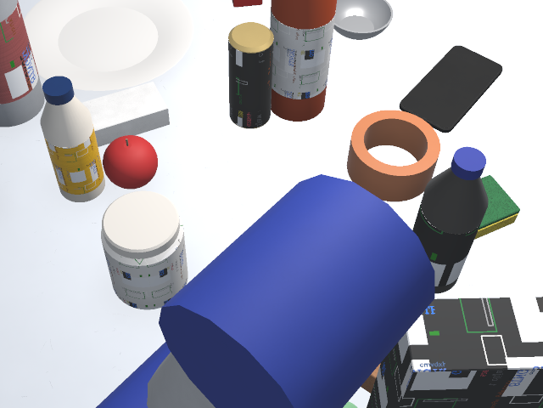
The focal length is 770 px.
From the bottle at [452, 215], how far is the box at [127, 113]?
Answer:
approximately 430 mm
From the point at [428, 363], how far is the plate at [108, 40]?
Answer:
approximately 745 mm
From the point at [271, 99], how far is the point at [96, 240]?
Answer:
approximately 280 mm
